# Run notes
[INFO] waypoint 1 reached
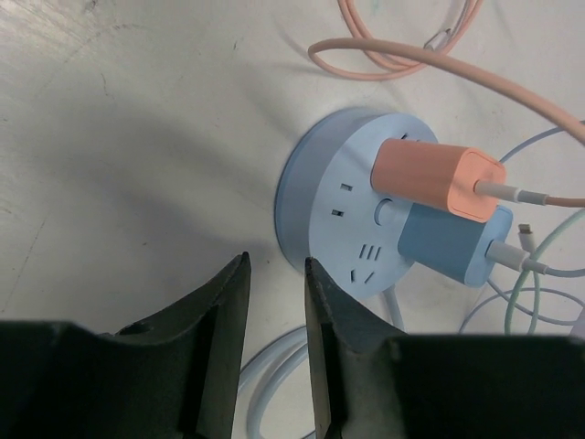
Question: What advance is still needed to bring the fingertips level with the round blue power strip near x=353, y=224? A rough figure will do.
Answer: Approximately 0.03m.

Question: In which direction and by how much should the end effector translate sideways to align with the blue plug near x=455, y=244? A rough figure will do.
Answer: Right 0.09m.

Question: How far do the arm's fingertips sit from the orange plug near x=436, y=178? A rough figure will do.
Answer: Approximately 0.07m.

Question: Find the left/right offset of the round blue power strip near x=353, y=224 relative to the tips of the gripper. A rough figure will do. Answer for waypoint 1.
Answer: Right 0.04m.

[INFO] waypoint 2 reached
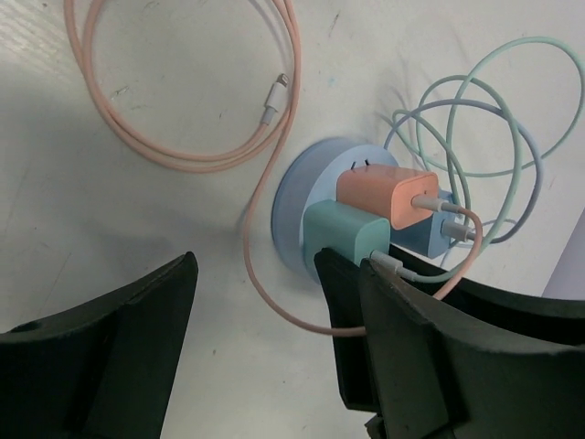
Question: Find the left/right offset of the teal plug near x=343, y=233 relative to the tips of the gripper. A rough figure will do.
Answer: Right 0.03m.

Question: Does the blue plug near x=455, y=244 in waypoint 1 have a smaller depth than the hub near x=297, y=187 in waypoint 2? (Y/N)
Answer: Y.

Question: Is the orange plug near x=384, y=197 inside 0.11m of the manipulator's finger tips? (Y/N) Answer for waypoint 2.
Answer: Y.

